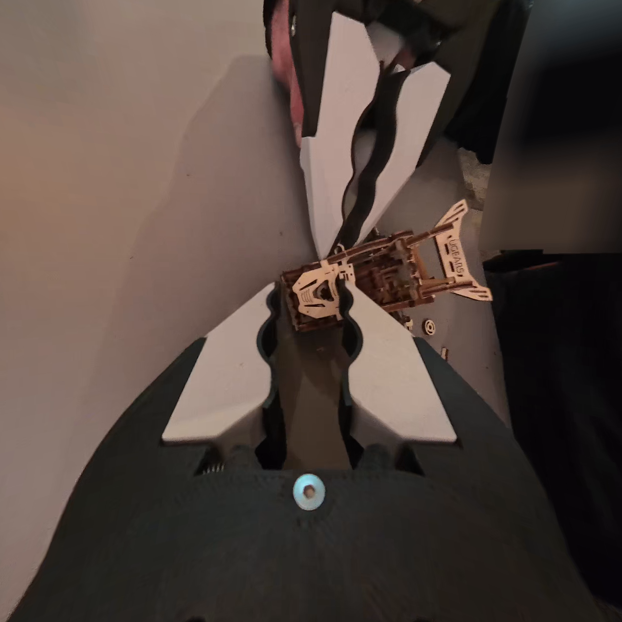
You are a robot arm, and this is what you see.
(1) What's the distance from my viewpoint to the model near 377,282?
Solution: About 15.4 cm.
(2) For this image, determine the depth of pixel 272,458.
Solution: About 14.3 cm.
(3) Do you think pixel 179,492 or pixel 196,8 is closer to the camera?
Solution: Pixel 179,492.
